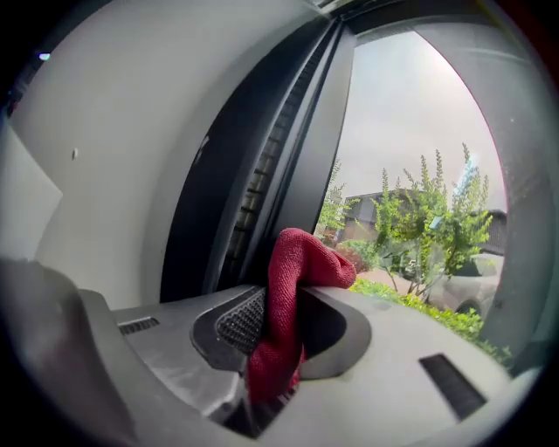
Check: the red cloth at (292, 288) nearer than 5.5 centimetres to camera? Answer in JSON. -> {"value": false}
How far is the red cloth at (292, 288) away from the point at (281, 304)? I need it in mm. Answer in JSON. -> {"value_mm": 13}
